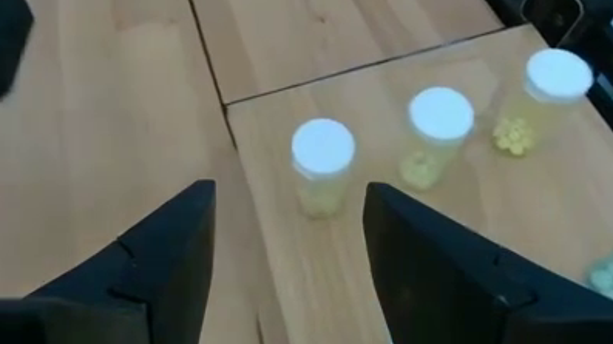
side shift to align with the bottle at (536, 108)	Right: 123 millimetres.
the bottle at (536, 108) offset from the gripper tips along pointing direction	121 millimetres.
